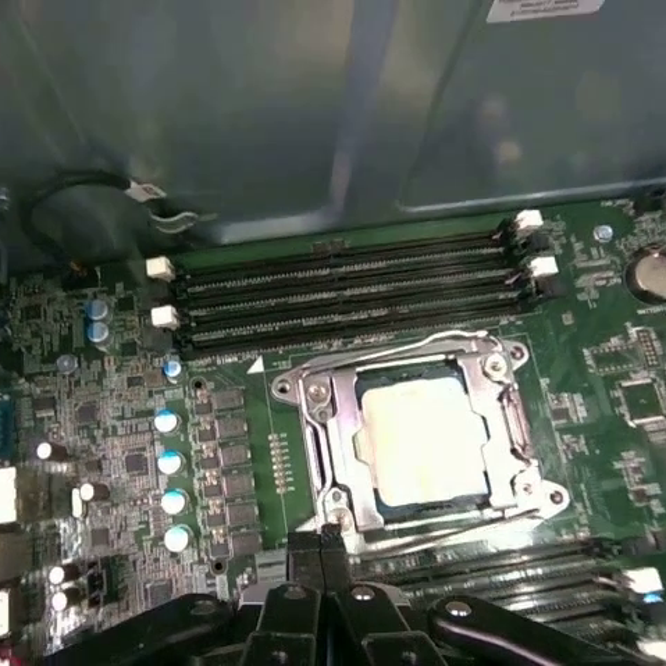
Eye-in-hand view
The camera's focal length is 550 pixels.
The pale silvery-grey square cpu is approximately 48 millimetres in width.
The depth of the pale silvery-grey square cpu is 201 millimetres.
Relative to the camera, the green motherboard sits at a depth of 215 millimetres.
